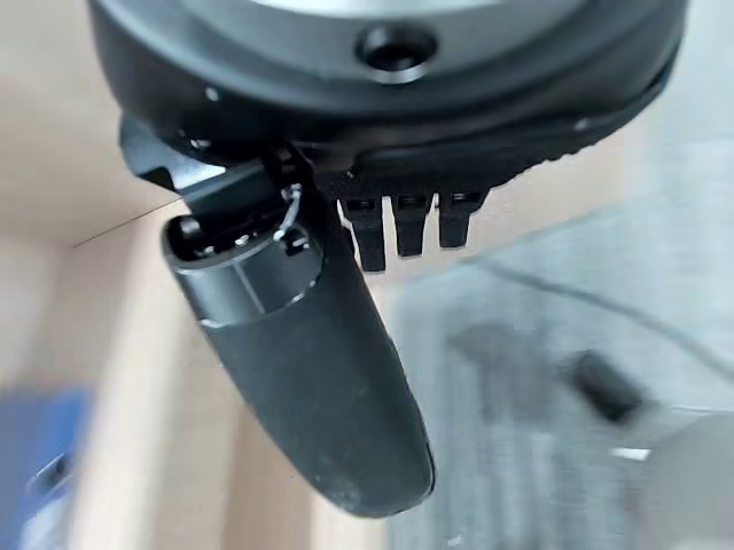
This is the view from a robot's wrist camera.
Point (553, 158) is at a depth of 2.5 inches.
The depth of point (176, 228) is 2.5 inches.
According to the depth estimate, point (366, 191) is 2.8 inches from the camera.
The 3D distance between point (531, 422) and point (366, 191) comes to 24.1 inches.
